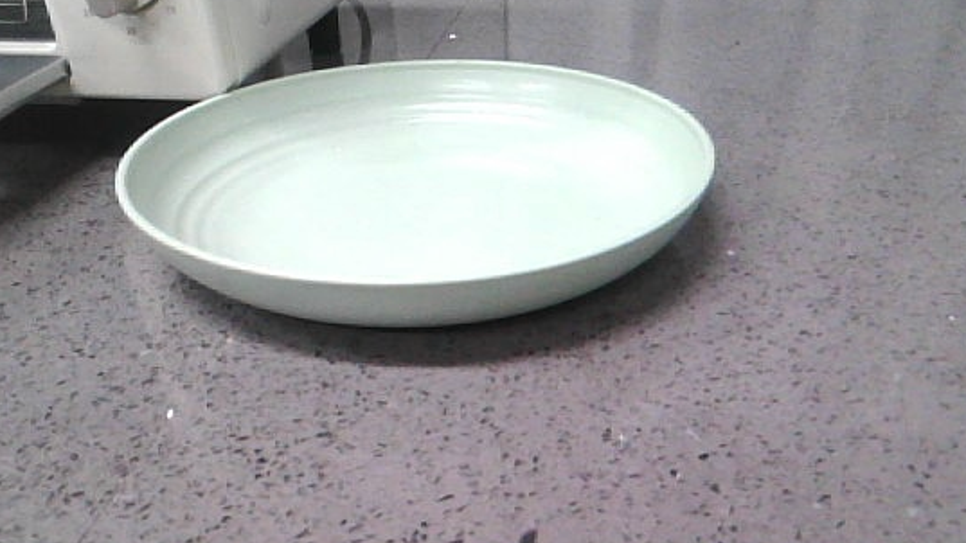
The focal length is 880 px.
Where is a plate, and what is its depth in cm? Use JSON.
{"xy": [434, 193], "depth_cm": 33.1}
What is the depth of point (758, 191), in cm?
33.5
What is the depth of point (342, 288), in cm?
23.4
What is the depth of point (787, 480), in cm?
20.3
